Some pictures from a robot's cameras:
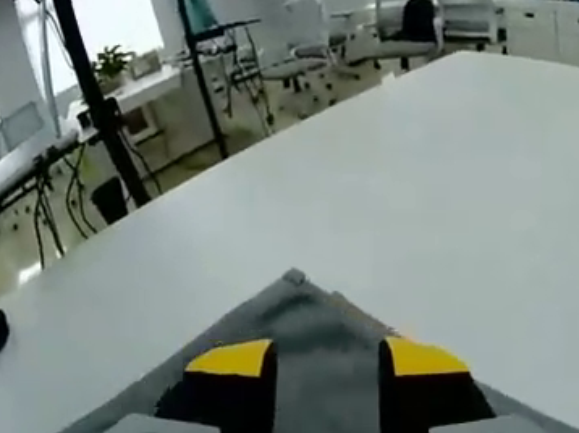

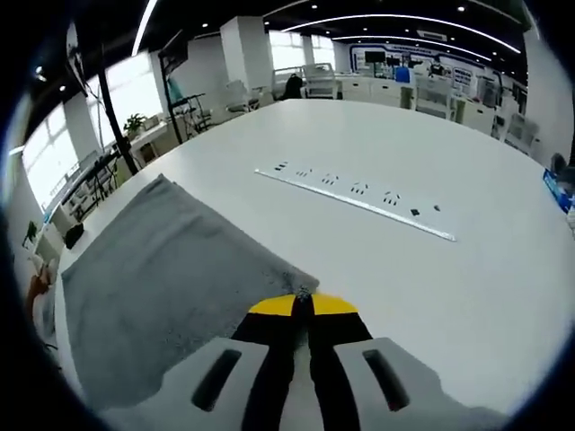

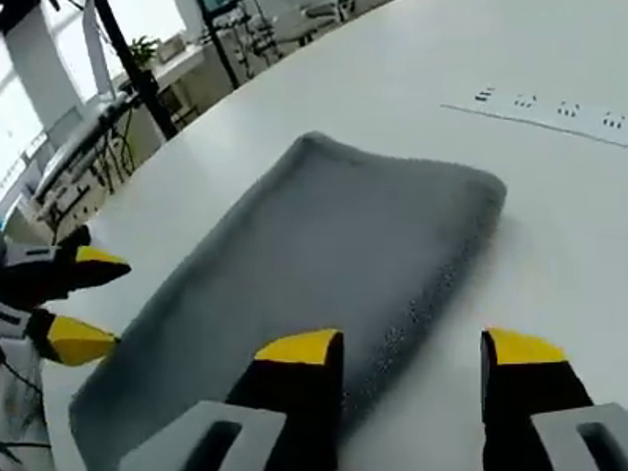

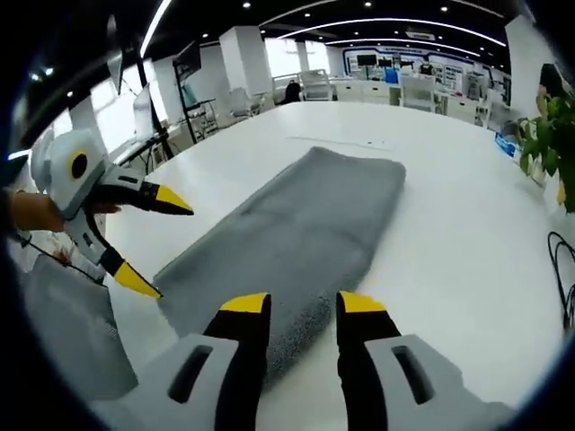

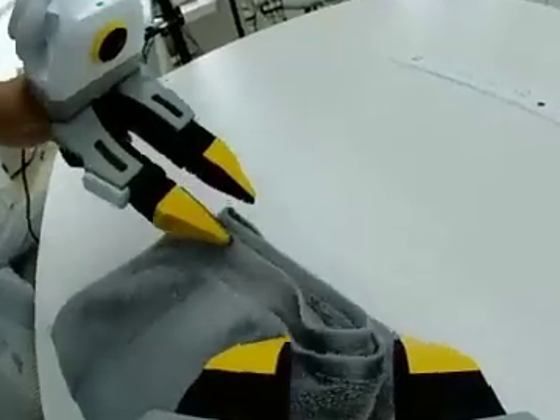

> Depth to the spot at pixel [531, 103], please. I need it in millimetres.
277
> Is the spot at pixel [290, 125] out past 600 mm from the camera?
no
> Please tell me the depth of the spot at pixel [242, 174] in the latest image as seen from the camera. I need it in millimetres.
224
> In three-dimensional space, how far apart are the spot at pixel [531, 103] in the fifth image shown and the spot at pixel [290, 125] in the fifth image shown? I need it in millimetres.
281
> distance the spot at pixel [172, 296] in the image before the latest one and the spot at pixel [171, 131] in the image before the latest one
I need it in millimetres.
2284
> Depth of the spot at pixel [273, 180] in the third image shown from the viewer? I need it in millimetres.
263
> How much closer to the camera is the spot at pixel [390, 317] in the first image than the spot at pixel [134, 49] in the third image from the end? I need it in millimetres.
2150
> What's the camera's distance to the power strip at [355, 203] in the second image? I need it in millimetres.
206
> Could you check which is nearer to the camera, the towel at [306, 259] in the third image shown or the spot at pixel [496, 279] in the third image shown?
spot at pixel [496, 279] in the third image shown
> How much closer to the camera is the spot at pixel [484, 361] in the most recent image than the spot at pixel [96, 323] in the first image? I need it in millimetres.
121
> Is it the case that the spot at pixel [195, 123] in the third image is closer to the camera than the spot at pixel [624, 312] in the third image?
no
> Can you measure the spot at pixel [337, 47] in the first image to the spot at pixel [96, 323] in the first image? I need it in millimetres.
3445
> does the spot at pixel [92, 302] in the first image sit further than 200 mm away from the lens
yes
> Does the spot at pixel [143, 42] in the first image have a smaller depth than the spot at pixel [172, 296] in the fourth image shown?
no
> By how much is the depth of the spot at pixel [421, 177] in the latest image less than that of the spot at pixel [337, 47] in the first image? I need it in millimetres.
2880
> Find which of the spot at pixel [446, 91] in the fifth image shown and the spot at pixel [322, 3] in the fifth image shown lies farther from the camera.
spot at pixel [322, 3] in the fifth image shown
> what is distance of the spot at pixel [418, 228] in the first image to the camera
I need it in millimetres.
262
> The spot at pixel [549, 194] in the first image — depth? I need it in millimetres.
241
